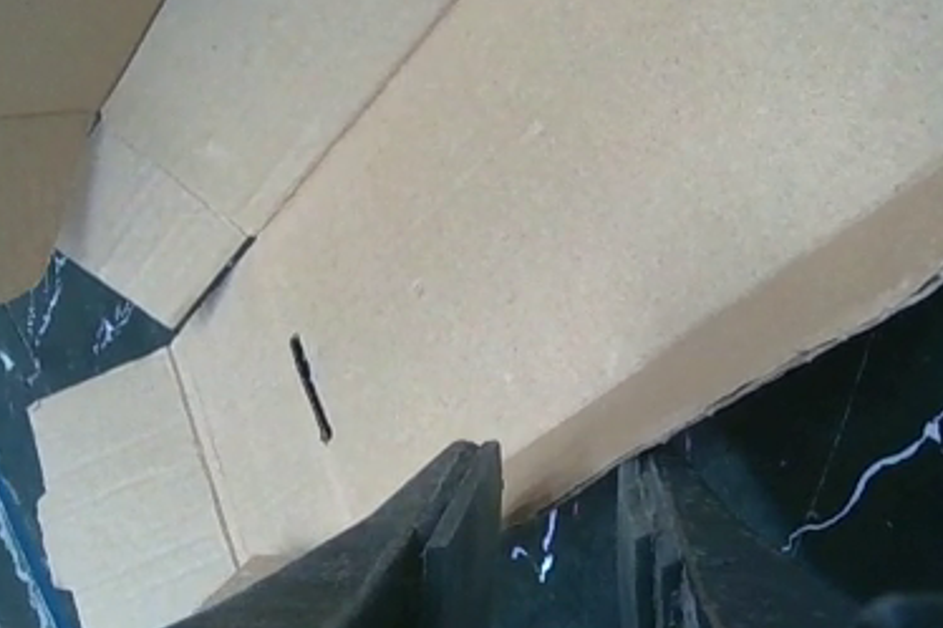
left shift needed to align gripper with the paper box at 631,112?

Nope

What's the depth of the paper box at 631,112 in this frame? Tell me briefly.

18 cm.

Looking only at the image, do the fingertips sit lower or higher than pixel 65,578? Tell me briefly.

In the image, the fingertips appear higher than pixel 65,578.

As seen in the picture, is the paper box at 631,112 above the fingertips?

Yep.

